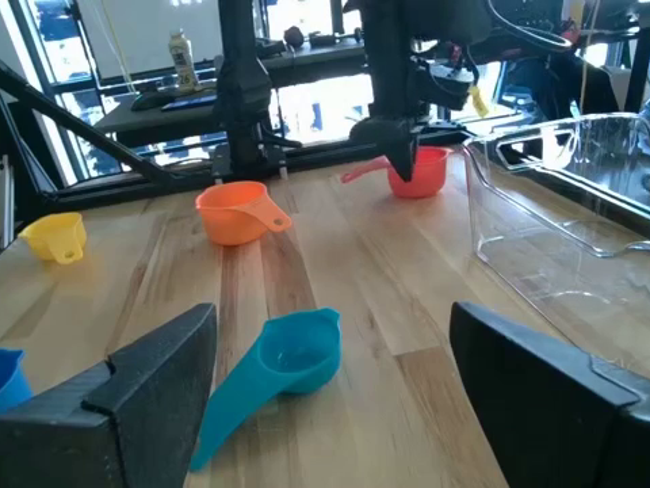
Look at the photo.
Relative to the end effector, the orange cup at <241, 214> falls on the left.
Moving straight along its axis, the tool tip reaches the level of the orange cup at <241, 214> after 37.8 centimetres.
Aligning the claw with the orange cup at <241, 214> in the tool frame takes 7.3 centimetres left and 8.6 centimetres down.
